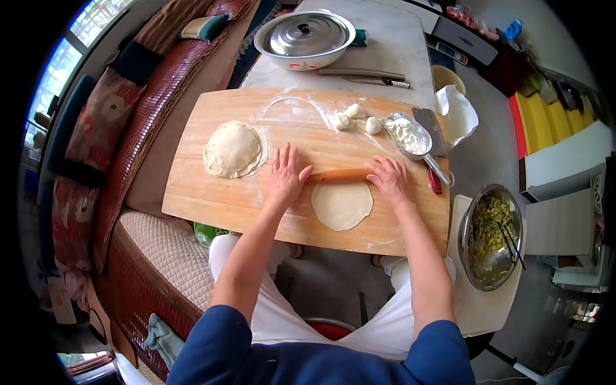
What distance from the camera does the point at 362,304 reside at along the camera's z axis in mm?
818

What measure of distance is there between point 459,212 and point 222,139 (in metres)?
0.794

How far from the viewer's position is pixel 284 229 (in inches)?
20.05

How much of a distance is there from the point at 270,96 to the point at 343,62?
1.007 ft

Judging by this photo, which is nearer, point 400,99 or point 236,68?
point 400,99

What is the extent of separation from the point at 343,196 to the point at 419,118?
37.6 cm

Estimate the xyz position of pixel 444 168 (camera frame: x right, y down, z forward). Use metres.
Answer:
(0.395, -0.104, 0.528)

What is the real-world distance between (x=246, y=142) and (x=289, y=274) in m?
0.663

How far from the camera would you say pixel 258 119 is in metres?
0.578

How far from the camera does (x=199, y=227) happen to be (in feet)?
2.539

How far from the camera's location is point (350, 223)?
513mm

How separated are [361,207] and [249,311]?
14.49 inches

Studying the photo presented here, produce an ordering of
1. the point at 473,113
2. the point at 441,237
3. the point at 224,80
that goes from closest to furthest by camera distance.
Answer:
the point at 441,237
the point at 473,113
the point at 224,80

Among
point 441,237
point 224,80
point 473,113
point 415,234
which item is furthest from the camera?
point 224,80

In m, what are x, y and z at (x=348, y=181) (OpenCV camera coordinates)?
(0.077, -0.052, 0.511)

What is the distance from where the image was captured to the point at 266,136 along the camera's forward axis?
1.851 ft

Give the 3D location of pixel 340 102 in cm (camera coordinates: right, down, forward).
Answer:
(6.8, -31.8, 57.9)

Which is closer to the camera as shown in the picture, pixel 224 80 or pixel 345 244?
pixel 345 244

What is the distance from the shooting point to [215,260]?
0.459 m

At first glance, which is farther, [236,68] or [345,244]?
[236,68]

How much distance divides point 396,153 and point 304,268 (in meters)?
0.687

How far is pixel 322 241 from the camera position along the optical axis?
0.505 m

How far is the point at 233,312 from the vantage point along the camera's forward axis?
249 millimetres
